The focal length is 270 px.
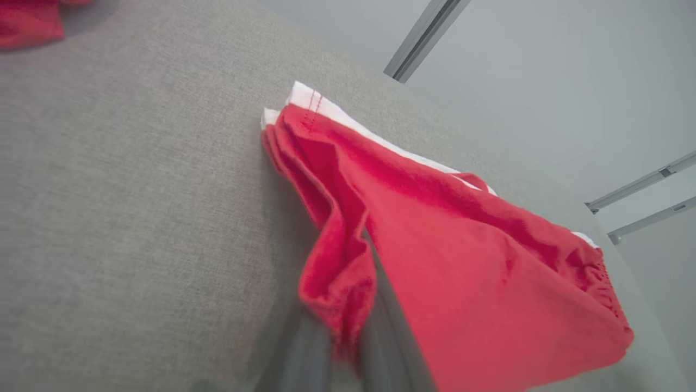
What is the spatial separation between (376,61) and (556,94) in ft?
1.59

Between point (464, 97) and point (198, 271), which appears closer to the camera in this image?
point (198, 271)

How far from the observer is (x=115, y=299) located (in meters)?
0.10

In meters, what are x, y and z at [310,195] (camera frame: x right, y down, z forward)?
(-0.020, -0.007, 0.142)

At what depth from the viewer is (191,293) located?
11.2cm

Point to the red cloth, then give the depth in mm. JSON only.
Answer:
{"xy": [463, 255], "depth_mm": 160}

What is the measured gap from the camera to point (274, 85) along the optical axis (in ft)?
0.66

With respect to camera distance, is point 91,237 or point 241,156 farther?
point 241,156

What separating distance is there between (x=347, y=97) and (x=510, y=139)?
2.450 feet

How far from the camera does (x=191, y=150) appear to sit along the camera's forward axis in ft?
0.46

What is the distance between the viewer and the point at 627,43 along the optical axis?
56.5 centimetres

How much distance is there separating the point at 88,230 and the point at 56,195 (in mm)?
20

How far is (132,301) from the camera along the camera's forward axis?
0.331 ft

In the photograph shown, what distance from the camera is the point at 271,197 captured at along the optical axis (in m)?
0.15

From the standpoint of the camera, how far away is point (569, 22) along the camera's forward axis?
1.783 feet

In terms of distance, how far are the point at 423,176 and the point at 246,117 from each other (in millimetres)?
123

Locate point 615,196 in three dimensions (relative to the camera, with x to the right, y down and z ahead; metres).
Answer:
(1.018, -0.051, 0.978)
